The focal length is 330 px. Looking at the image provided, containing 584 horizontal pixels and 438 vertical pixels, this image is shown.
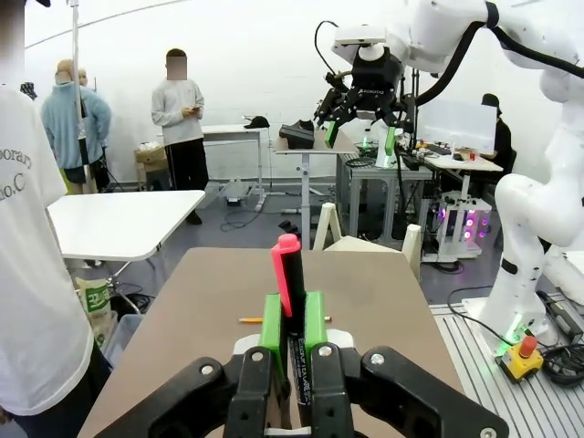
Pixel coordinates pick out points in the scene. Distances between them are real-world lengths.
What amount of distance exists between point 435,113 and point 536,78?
1625 mm

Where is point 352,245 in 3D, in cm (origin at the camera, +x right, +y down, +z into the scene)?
(24.9, 7.7, 137.1)

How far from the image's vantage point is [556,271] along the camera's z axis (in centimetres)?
191.4

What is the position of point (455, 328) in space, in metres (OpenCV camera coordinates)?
(0.431, 0.272, 0.780)

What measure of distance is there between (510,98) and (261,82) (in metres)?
3.08

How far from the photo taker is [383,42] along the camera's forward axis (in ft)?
1.37

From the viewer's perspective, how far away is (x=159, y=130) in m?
4.08

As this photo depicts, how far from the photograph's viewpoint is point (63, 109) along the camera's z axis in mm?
1912

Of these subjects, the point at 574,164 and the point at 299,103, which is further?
the point at 299,103

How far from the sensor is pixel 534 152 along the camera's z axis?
9.460 feet

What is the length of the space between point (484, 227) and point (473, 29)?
2788mm

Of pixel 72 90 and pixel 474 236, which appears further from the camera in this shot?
pixel 474 236

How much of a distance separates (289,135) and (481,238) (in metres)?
2.08

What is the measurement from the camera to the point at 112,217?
3.678 ft

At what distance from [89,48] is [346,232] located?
4.28 metres

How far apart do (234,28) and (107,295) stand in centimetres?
341.7

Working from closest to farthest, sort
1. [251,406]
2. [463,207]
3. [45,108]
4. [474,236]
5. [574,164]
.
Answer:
[251,406]
[574,164]
[45,108]
[463,207]
[474,236]

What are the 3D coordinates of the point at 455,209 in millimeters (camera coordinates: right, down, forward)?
(1354, -143, 2537)

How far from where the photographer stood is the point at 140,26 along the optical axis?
137.70 inches

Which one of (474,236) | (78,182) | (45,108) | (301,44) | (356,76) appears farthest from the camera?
(301,44)

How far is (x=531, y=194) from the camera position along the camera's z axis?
1.931 ft

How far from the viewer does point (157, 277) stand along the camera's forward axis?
7.513 feet

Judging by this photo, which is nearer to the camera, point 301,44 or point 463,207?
point 463,207
